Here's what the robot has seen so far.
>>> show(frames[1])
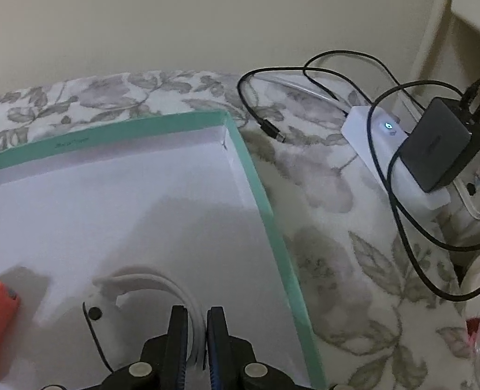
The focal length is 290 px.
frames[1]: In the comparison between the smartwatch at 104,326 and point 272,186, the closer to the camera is the smartwatch at 104,326.
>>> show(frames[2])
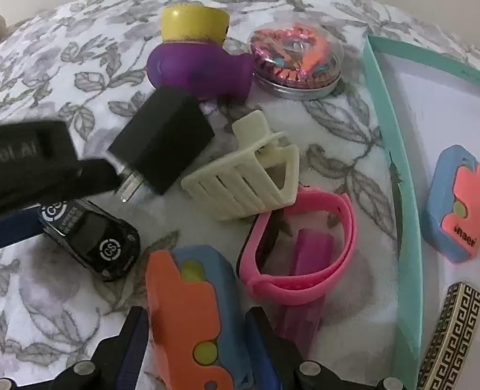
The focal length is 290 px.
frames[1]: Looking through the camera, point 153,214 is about 7 in away.
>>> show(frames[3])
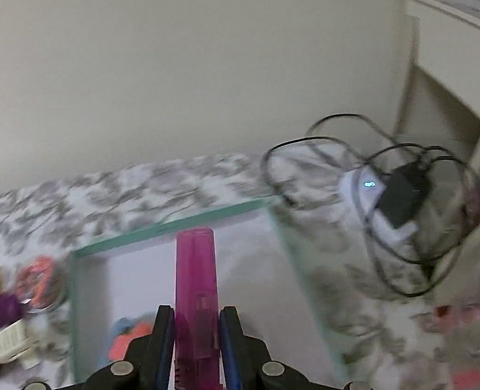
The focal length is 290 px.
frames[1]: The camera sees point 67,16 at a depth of 10 in.
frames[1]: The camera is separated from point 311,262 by 7 in.
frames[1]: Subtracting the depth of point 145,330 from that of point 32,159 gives 2 in.
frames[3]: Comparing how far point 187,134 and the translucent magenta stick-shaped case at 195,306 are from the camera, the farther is point 187,134.
